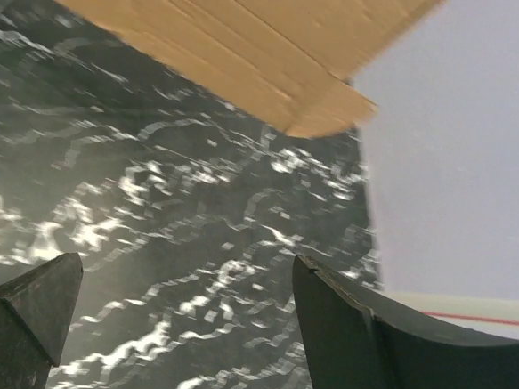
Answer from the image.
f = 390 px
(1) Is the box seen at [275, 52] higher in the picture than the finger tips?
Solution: Yes.
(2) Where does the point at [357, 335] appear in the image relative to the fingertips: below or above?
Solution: The point at [357, 335] appears below the fingertips in the image.
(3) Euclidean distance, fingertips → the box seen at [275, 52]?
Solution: Looks like 14.5 centimeters.
